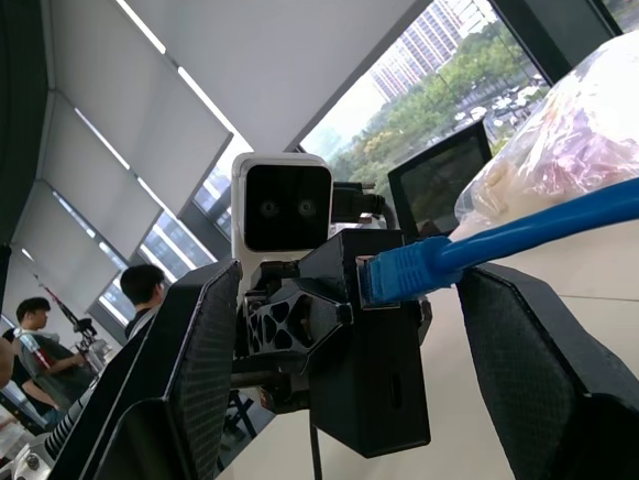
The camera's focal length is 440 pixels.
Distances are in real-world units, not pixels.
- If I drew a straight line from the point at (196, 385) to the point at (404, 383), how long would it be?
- Close to 0.06m.
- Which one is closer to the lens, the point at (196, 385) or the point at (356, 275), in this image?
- It's the point at (196, 385).
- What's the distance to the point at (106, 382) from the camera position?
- Its depth is about 0.06m.
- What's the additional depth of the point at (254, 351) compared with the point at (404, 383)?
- Around 0.05m deeper.
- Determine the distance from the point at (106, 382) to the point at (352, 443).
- 0.07m
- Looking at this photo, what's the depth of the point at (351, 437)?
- Roughly 0.11m from the viewpoint.
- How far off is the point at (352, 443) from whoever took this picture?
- That's 0.11m.
